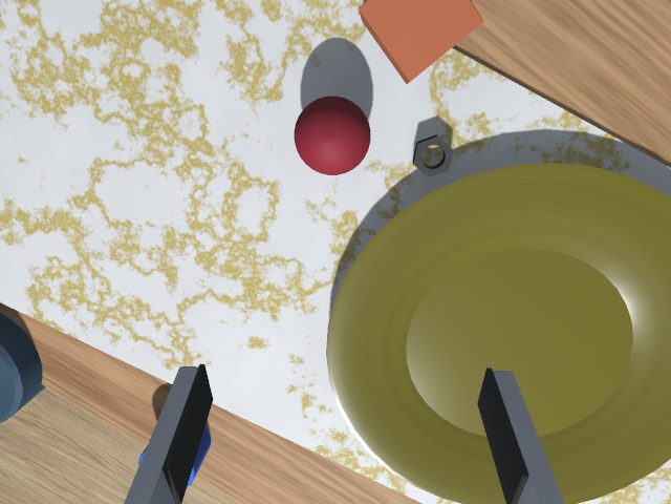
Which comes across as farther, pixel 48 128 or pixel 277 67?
pixel 48 128

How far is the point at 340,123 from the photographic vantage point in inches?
8.35

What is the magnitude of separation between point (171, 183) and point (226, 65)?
3.02 inches

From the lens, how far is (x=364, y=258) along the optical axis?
257 millimetres

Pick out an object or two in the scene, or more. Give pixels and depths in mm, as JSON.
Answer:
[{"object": "plate", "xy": [521, 306], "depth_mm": 268}, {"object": "cube", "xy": [417, 29], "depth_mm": 195}, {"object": "nut", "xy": [439, 166], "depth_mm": 241}, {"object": "ball", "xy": [332, 135], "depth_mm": 212}]

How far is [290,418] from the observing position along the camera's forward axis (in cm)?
31.9

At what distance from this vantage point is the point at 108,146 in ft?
0.875

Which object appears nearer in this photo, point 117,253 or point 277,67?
point 277,67

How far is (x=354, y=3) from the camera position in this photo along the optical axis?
0.228m

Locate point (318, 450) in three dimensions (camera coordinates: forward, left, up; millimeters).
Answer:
(326, 13, -145)

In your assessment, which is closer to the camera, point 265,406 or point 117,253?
point 117,253

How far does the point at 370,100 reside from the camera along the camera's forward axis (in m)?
0.243

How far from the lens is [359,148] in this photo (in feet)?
0.721

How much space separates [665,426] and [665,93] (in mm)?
197

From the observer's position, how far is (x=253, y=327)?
0.975ft

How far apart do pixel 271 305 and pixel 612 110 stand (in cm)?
22.4

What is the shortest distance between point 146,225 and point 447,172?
0.612 feet

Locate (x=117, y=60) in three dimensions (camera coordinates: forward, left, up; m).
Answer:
(0.250, 0.122, 0.107)
